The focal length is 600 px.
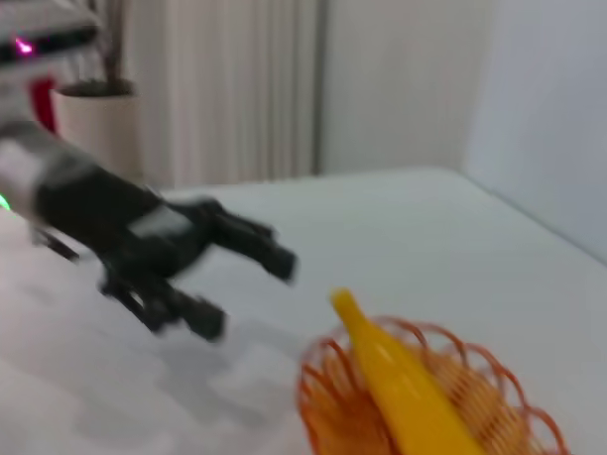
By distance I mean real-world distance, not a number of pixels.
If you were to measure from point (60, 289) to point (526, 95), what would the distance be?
19.10 inches

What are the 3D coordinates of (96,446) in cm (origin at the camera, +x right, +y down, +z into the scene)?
(-11.6, 12.3, 34.0)

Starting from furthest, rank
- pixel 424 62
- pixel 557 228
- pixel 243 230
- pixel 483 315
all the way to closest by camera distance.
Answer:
pixel 424 62
pixel 557 228
pixel 483 315
pixel 243 230

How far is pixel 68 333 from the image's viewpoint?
1.441 feet

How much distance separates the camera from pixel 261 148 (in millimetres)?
1710

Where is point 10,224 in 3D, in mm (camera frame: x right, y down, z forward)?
(-293, -3, 609)

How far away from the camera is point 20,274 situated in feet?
1.702

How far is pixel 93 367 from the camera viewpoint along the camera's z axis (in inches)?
15.92

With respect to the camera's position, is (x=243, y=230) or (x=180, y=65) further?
(x=180, y=65)

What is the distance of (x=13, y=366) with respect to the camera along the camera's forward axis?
405 millimetres

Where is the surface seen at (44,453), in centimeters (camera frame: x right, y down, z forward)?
(-14.3, 12.5, 33.5)

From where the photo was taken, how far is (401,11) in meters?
1.161

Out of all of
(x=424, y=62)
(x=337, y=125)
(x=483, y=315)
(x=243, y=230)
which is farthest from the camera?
(x=337, y=125)

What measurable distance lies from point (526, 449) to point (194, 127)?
1.502 metres

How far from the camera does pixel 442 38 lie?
40.15 inches

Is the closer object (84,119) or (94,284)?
(94,284)

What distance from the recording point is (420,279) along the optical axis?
51.2 cm

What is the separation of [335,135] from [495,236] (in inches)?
39.95

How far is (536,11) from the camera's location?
0.602 m

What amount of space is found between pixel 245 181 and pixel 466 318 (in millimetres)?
1346

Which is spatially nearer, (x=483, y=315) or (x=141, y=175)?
(x=483, y=315)

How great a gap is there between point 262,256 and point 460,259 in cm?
26.5

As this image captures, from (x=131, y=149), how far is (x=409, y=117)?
115.9 cm
